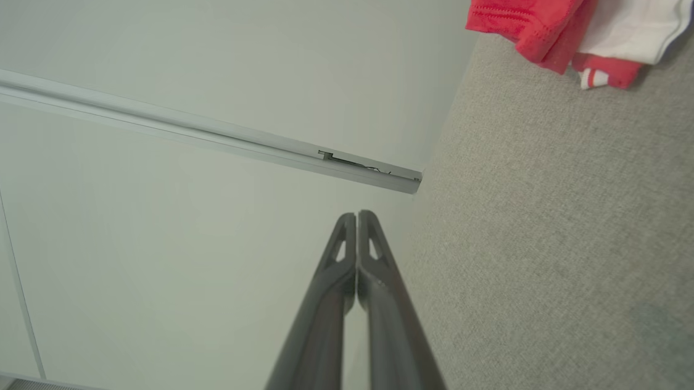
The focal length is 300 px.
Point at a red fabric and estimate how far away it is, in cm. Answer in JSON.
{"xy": [620, 68], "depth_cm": 14.7}
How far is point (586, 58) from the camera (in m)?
0.164
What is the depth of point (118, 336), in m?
0.906
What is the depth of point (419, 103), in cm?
66.3
